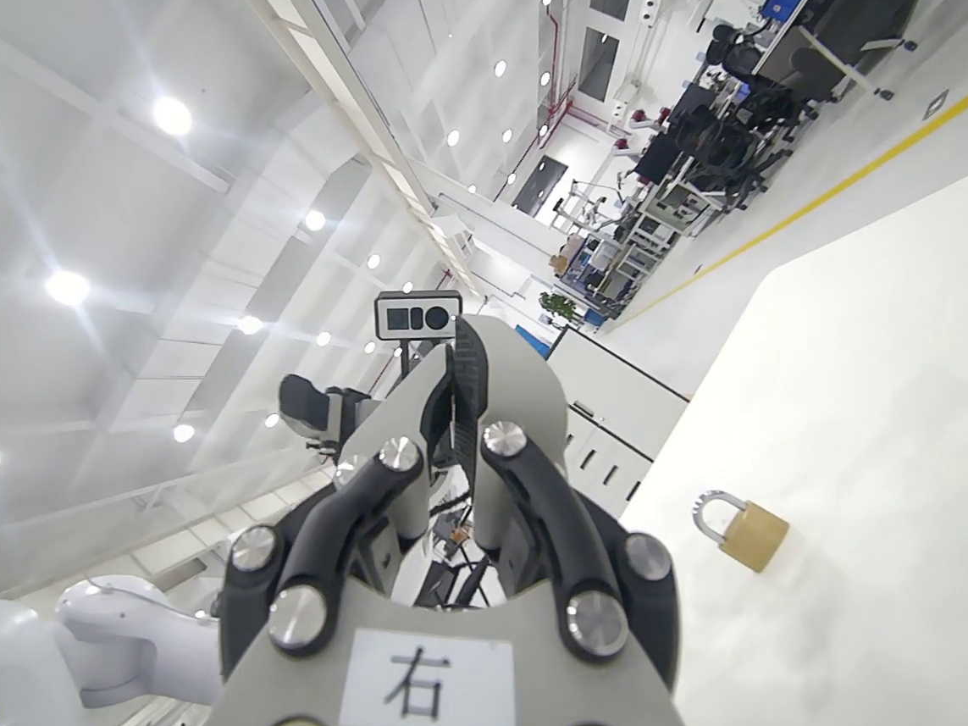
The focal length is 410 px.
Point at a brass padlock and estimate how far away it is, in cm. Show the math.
Pixel: (756, 532)
Endpoints: (721, 548), (750, 503)
Span in the image = sqrt((750 - 721)**2 + (548 - 503)**2) = 54 px
Actual span ~ 4.1 cm
Distance from the camera = focal length * actual span / span in the image = 410 * 4.1 / 54 = 31.1 cm
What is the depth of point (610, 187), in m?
5.894
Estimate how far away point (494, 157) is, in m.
6.061
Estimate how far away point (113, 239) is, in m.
2.737
